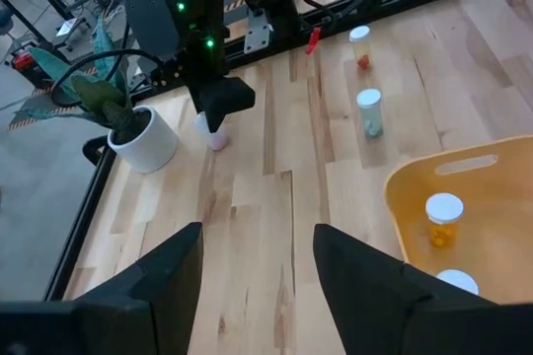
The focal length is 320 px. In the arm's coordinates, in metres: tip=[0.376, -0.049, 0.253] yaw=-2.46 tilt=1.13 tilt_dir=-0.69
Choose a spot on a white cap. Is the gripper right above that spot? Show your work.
White cap: pixel (443, 205)
Going straight down, the gripper lands: below the image
Gap right in the image ≈ 0.109 m
Gap up in the image ≈ 0.103 m
Image right, in the arm's axes = (cos(yaw), sin(yaw)) = (cos(-2.46), sin(-2.46)) = (-0.777, -0.630)
Image up, in the arm's axes = (-sin(yaw), cos(yaw)) = (0.630, -0.777)
Move = gap right × image right + gap up × image up = 0.109 × (-0.777, -0.630) + 0.103 × (0.630, -0.777) = (-0.020, -0.149) m
New position = tip + move = (0.376, -0.049) + (-0.020, -0.149) = (0.356, -0.198) m
Length of the move = √((-0.020)² + (-0.149)²) = 0.150 m
Lined up (within 0.02 m)? 0.150 ≥ 0.02, so no
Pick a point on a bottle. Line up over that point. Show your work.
Bottle: pixel (369, 97)
Going straight down, the gripper lands: below the image
Gap right in the image ≈ 0.095 m
Gap up in the image ≈ 0.258 m
Image right, in the arm's axes = (cos(yaw), sin(yaw)) = (cos(-2.46), sin(-2.46)) = (-0.777, -0.630)
Image up, in the arm's axes = (-sin(yaw), cos(yaw)) = (0.630, -0.777)
Move = gap right × image right + gap up × image up = 0.095 × (-0.777, -0.630) + 0.258 × (0.630, -0.777) = (0.089, -0.260) m
New position = tip + move = (0.376, -0.049) + (0.089, -0.260) = (0.465, -0.309) m
Length of the move = √(0.089² + (-0.260)²) = 0.275 m
Lined up before the move (within 0.02 m)? 0.275 ≥ 0.02, so no
